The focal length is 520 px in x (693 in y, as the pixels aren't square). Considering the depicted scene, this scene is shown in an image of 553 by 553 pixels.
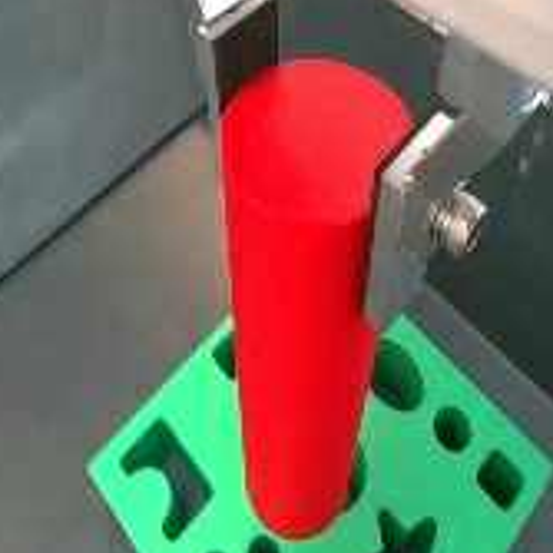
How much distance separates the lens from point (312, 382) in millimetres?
157

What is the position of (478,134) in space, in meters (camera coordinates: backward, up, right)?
(-0.105, 0.021, 0.041)

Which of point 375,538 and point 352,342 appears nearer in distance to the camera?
point 352,342

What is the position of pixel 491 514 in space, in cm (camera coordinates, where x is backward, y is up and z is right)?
(-33.0, -11.9, 14.3)

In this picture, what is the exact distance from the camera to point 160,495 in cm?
34.4

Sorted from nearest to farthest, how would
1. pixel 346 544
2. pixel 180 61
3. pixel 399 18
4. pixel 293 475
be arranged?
pixel 293 475 → pixel 346 544 → pixel 399 18 → pixel 180 61

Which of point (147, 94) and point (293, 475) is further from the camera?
point (147, 94)

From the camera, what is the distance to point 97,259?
1.641 feet

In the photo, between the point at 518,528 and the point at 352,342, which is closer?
the point at 352,342

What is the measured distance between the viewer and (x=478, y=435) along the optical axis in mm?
356

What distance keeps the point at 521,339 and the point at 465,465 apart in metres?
0.12

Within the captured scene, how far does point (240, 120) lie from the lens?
13.9 centimetres

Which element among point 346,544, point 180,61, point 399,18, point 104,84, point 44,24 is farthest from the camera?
point 180,61

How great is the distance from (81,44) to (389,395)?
15.33 inches

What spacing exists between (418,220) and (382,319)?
0.03m

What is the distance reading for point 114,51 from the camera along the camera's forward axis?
0.54 metres

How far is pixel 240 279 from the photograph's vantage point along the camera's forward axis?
0.15 m

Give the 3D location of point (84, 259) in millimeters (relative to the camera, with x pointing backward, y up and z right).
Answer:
(-501, 11, -184)

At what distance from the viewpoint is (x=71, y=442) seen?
41.7cm

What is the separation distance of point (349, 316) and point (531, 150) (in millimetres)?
262

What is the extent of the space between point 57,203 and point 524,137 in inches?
16.49

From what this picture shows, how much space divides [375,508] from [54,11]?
1.460 ft

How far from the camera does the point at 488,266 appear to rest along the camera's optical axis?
1.355 feet
